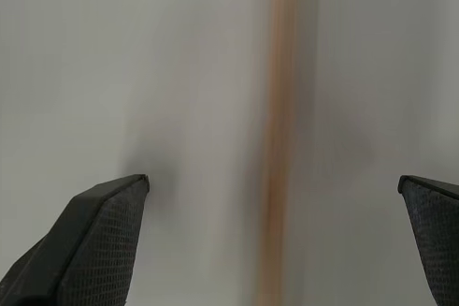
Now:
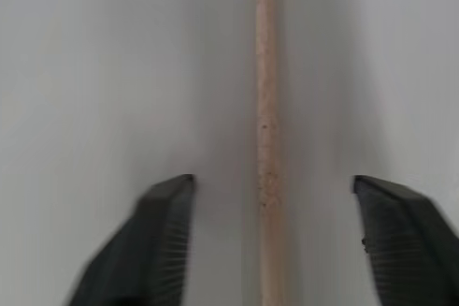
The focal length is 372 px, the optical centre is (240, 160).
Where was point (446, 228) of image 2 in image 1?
on the gripper
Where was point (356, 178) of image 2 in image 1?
on the gripper
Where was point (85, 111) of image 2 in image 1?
out of view
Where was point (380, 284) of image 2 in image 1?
on the gripper
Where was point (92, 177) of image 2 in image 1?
out of view
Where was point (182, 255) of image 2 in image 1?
on the gripper
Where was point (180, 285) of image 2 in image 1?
on the gripper
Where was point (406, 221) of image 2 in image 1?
on the gripper
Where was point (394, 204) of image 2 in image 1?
on the gripper
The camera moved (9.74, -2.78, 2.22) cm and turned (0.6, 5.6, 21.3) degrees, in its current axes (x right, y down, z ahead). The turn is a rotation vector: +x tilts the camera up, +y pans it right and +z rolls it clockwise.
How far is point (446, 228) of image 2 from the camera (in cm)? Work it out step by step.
Same point in image 1: it moves with the camera, so can't triangulate
Depth by eye ≈ 6.9 cm
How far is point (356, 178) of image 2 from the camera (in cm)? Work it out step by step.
Same point in image 1: it moves with the camera, so can't triangulate
Depth by eye ≈ 10.3 cm
